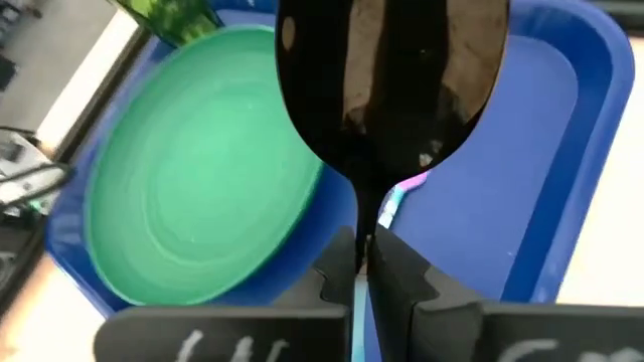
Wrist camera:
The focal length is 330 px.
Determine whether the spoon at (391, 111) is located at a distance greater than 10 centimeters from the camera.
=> no
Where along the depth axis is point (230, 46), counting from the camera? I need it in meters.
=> The camera is 0.309 meters from point (230, 46).
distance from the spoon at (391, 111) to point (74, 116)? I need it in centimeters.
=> The distance is about 48.4 centimeters.
